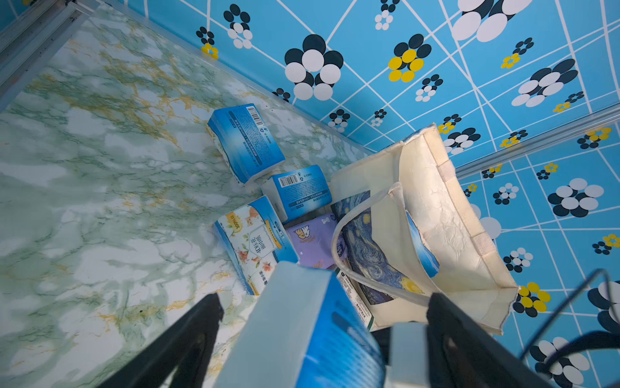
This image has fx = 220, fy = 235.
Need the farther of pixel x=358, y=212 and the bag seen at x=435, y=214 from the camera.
the bag seen at x=435, y=214
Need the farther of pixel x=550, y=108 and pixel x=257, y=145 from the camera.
pixel x=550, y=108
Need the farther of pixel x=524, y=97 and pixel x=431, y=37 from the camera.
pixel x=524, y=97
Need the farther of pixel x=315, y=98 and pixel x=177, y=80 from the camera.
pixel x=315, y=98
